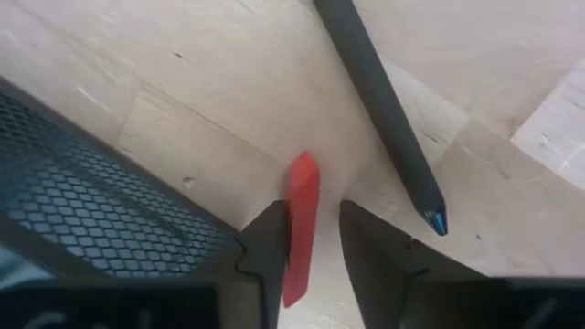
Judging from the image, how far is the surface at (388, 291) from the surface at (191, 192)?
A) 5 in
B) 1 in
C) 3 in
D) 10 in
C
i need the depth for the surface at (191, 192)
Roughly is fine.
4 in
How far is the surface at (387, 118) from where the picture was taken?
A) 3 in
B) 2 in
A
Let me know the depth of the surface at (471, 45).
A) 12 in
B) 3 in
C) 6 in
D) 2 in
B
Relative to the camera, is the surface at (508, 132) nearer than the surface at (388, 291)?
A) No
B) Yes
A
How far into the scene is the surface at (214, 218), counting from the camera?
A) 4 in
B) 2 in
A
